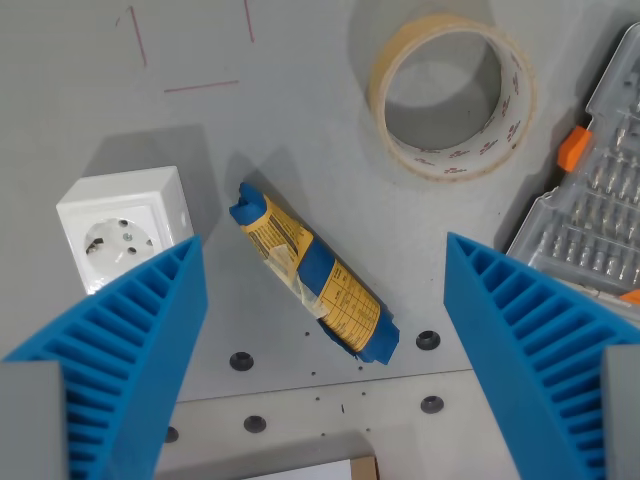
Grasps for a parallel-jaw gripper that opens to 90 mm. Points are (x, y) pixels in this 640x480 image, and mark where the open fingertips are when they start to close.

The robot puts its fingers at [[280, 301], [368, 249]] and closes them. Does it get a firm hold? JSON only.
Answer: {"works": true}

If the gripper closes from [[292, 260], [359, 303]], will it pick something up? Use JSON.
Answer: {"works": false, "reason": "too_narrow"}

